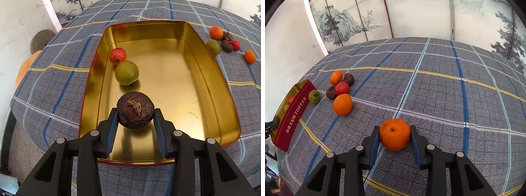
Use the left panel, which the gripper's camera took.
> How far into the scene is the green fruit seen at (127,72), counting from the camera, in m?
0.163 m.
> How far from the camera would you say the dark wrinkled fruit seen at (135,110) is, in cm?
That's 10.5 cm.
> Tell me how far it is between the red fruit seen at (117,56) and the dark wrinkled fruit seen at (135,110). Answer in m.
It's about 0.112 m.
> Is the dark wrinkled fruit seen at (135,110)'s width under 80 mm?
yes
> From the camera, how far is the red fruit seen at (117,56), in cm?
18.8 cm, roughly.
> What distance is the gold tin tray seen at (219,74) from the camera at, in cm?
About 12.6 cm from the camera.
